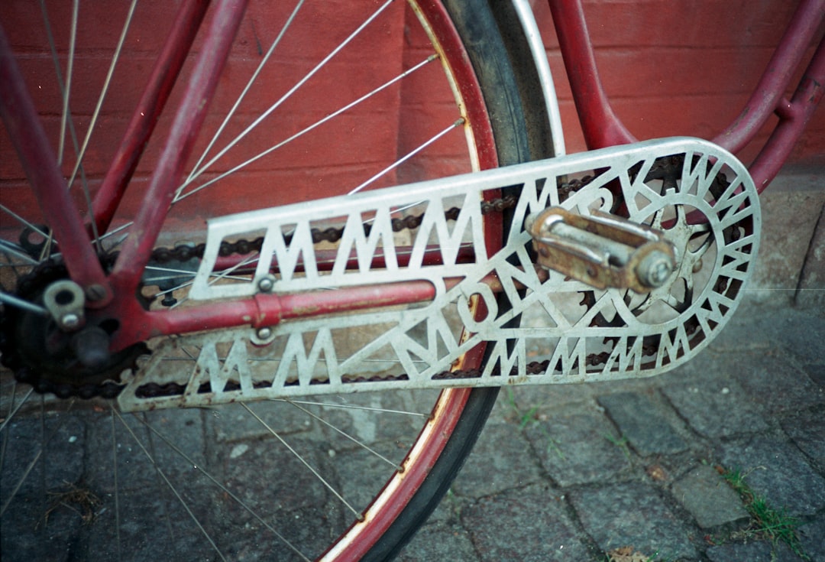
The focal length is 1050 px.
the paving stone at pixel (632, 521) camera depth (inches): 36.0
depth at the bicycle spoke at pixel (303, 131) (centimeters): 82.1
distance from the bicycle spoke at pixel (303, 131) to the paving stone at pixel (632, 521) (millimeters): 436
